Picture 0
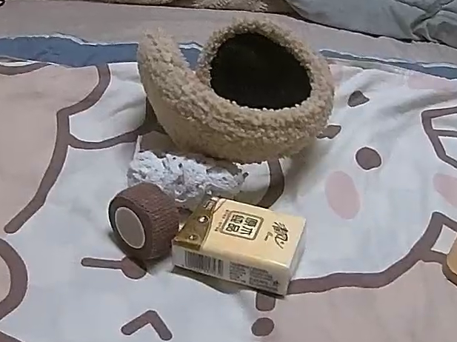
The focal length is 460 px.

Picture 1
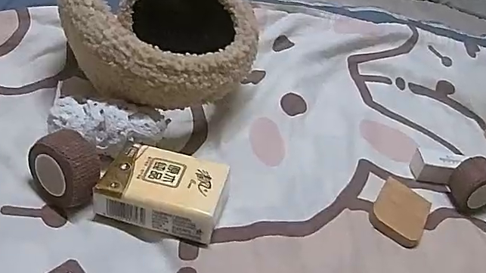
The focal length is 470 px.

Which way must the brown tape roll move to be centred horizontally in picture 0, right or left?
right

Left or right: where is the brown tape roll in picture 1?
left

